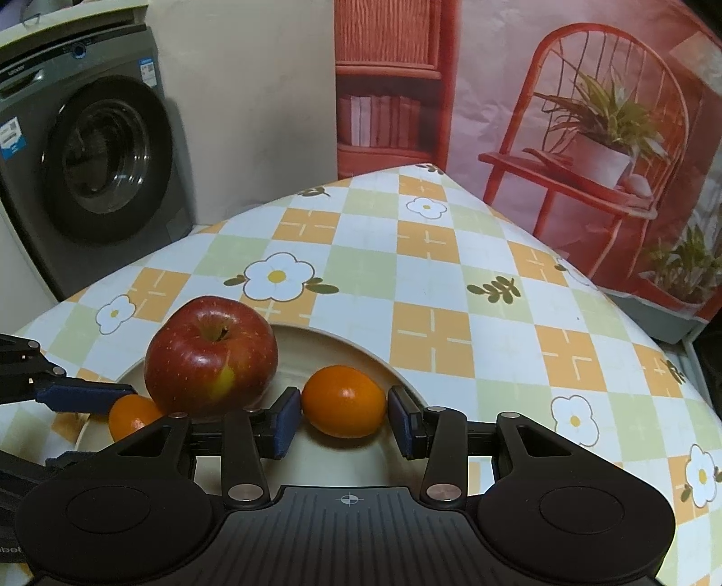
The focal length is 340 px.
Turning the picture a quarter turn clockwise, is the dark red apple at (211, 361) then below or above the orange at (342, 401)? above
Hooking the dark red apple at (211, 361) and towing it leftward across the picture would take it which way, away from the centre or toward the centre? away from the centre
